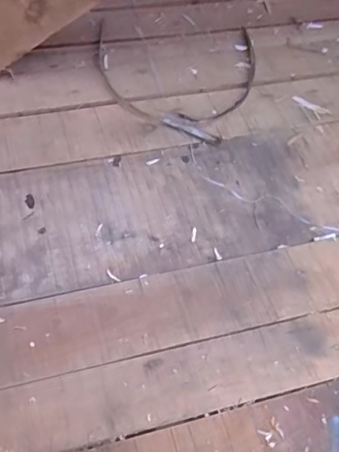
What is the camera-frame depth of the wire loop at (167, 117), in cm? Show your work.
Edge pixels: (97, 68), (256, 68)
Actual span across the line of sight ≈ 26.2 cm
Span in pixels = 256 − 97 = 159 px
Focal length ≈ 490 px
Distance = focal length × actual span / span in pixels = 490 × 26.2 / 159 = 80.7 cm
